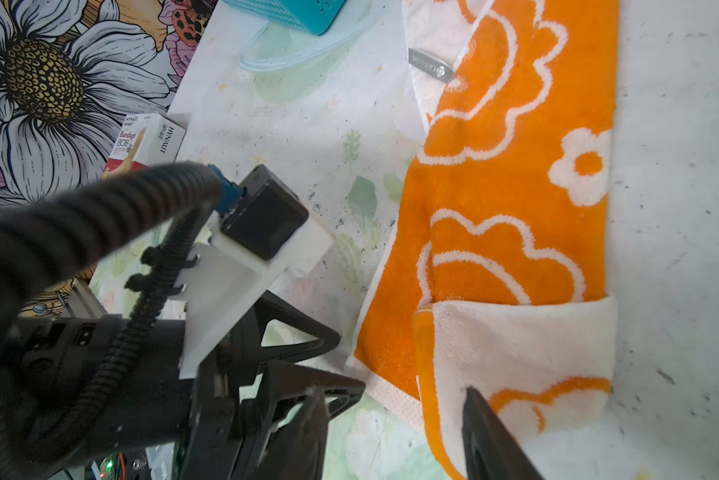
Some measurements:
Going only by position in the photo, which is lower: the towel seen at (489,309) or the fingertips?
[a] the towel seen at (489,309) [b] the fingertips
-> b
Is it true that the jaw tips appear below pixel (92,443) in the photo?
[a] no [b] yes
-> a
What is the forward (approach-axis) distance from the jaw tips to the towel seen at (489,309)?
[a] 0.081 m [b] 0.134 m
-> a
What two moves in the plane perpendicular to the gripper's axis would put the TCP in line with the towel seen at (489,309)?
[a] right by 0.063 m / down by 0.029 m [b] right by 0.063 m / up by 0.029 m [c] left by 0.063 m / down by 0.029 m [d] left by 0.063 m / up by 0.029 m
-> a
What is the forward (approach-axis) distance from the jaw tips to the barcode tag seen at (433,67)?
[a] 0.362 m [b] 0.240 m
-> b
